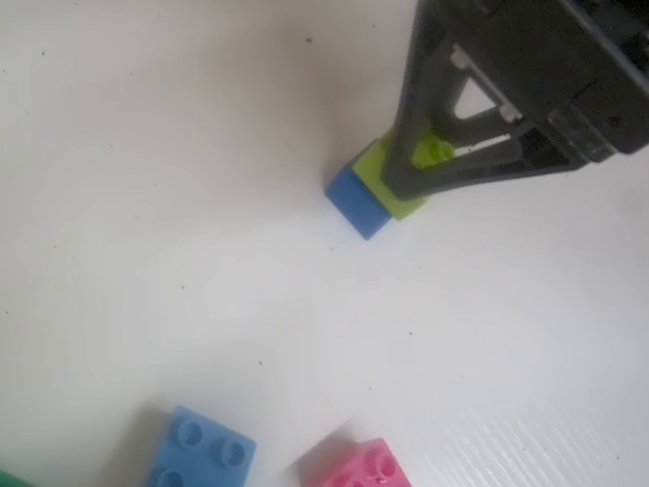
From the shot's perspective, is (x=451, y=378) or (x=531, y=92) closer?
(x=531, y=92)

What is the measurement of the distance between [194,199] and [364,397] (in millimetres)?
109

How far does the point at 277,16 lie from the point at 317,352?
179 millimetres

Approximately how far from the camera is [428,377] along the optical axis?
9.00 inches

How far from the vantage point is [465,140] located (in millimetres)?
204

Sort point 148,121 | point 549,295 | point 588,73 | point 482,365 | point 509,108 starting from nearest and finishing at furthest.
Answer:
point 588,73, point 509,108, point 148,121, point 482,365, point 549,295

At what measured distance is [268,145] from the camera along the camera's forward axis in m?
0.244

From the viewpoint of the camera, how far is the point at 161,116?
224mm

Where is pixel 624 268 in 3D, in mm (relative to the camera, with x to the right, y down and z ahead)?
(170, 17, 320)

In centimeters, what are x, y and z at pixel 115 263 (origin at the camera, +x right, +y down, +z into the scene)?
(-8.5, 0.7, 18.5)

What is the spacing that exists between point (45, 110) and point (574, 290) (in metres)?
0.282

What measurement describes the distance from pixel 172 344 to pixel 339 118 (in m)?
0.148

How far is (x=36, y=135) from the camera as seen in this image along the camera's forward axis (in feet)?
0.633

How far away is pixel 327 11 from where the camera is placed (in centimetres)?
30.4

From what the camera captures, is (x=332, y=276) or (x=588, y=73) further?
(x=332, y=276)

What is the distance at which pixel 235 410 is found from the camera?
18.2cm

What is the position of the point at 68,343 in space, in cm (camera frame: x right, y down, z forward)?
(-9.5, 3.5, 16.4)

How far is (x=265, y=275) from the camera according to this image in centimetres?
21.3

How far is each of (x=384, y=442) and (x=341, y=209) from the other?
0.105 m

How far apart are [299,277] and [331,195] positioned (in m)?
0.045

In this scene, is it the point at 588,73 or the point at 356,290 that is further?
the point at 356,290

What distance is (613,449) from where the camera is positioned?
0.259m

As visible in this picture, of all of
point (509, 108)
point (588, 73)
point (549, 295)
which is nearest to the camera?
point (588, 73)
